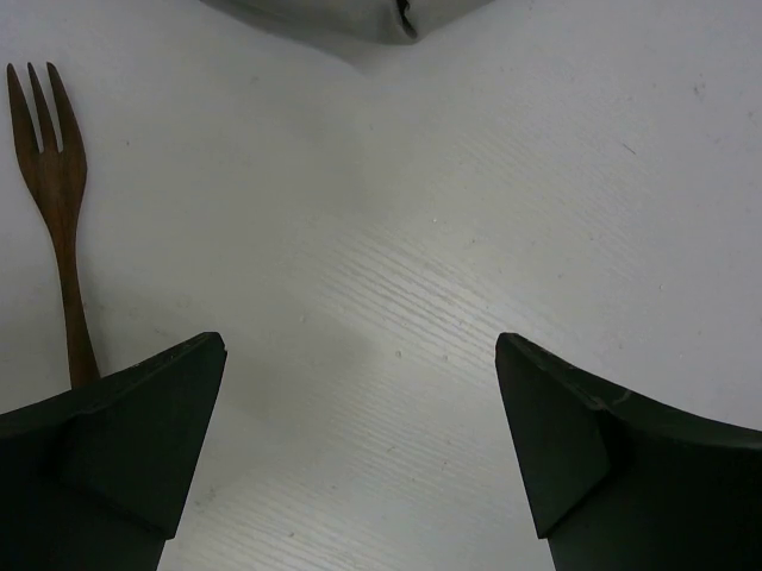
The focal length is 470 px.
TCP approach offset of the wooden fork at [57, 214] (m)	0.060
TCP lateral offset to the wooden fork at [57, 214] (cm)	left by 12.5
